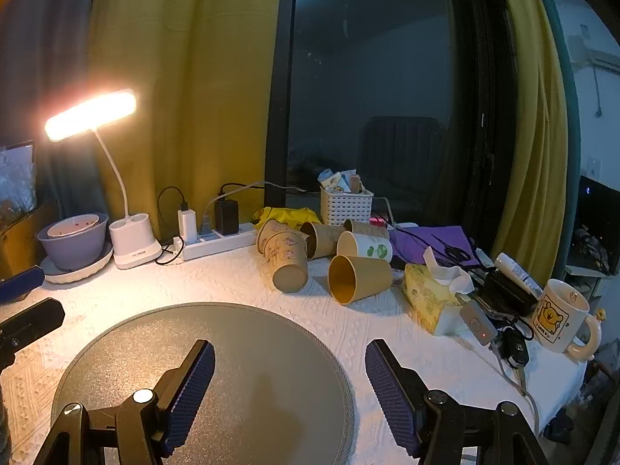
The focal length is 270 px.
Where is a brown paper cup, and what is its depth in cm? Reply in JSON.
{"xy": [361, 283], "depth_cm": 34.8}
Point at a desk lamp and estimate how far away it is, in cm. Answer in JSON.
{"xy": [136, 245], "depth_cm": 48.2}
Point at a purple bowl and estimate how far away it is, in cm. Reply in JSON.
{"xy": [75, 251], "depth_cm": 37.4}
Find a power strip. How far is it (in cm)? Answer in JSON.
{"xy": [212, 244], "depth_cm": 51.2}
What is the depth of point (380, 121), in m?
0.703
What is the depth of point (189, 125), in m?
0.445
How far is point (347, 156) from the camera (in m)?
0.702
